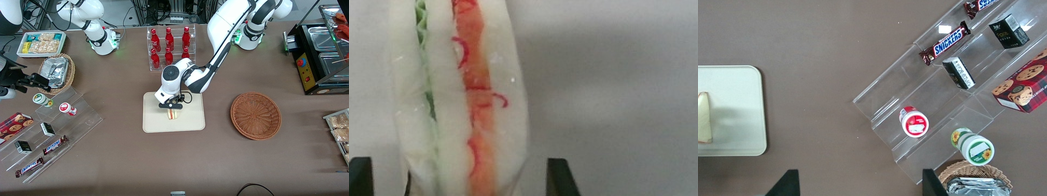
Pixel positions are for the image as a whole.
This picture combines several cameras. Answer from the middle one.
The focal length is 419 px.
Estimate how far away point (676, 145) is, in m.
0.230
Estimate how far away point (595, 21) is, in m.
0.216
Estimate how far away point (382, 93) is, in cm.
21.7
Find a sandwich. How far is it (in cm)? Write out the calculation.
Position in the image: (457, 121)
Endpoints: (395, 125), (528, 113)
Size in pixels = sqrt((528 - 395)**2 + (125 - 113)**2) = 134 px
True size ~ 4.7 cm
Depth = focal length * true size / size in pixels = 419 * 4.7 / 134 = 14.7 cm
